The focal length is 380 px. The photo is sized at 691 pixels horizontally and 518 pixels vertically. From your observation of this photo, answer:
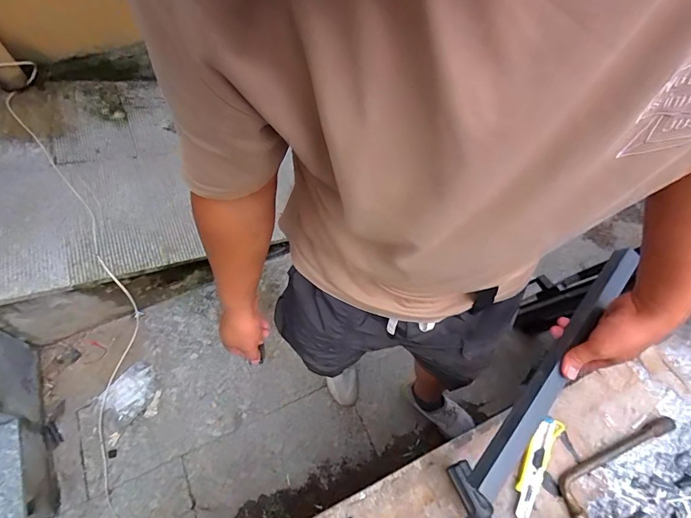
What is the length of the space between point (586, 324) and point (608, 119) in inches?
16.92

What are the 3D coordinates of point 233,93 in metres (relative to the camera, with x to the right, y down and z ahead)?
(-0.069, -0.100, 0.227)

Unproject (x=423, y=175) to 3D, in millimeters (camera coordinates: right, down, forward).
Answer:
(53, -58, 264)

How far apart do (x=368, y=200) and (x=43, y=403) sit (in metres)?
1.584

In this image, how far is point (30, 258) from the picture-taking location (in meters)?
1.232

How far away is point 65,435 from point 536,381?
1.500 m

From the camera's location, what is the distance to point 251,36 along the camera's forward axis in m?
0.210

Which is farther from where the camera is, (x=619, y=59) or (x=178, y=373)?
(x=178, y=373)

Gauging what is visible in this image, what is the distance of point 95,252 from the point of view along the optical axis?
130.3cm

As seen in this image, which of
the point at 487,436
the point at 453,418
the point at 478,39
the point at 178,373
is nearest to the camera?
the point at 478,39

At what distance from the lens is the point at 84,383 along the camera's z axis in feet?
4.441

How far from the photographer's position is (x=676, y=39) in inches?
7.59

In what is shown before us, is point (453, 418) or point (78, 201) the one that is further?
point (78, 201)

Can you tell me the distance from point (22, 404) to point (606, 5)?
1.689m

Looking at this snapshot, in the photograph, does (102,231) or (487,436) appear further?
(102,231)

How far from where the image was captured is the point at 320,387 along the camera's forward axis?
1.358 meters

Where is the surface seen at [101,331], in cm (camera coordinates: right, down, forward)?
(-96.3, 28.6, 145.0)

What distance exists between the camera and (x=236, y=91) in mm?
226

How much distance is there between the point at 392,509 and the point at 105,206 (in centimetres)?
141.9

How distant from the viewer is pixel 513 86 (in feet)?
0.691

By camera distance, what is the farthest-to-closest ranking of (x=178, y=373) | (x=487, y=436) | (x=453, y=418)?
(x=178, y=373) → (x=453, y=418) → (x=487, y=436)

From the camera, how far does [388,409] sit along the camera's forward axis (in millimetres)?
1331

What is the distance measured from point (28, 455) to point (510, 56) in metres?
1.634
